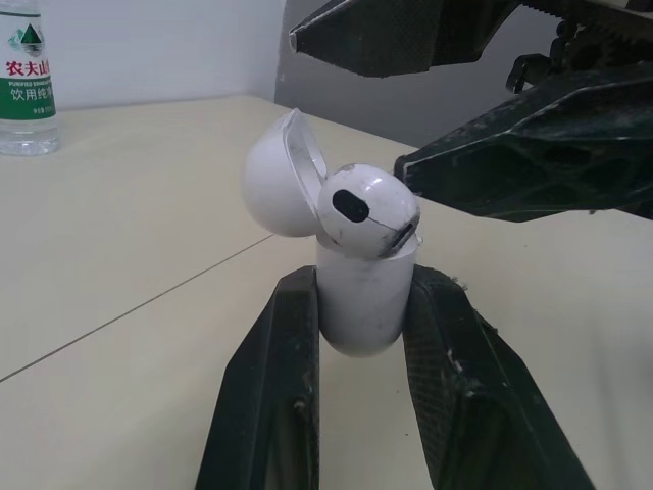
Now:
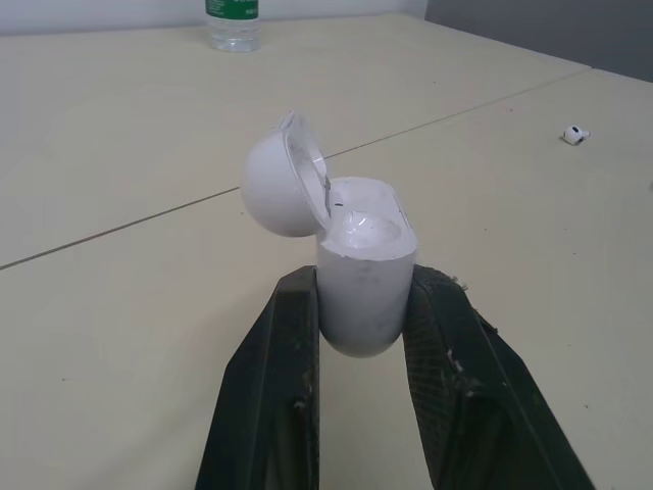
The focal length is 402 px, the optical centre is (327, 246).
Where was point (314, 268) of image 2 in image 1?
on the gripper
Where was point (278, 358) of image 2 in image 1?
on the gripper
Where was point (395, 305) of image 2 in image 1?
on the gripper
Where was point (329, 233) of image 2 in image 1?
moved
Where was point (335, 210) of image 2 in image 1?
moved
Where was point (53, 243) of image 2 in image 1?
out of view
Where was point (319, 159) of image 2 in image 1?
moved
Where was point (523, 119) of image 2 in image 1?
hidden
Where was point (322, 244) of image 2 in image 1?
moved
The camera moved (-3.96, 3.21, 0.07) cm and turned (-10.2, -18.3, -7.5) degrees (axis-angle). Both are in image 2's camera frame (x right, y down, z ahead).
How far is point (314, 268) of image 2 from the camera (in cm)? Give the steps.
Match in image 1: it moves with the camera, so can't triangulate
Depth ~ 8.7 cm
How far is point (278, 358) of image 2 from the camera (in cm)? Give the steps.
Match in image 1: it moves with the camera, so can't triangulate
Depth ~ 6.5 cm
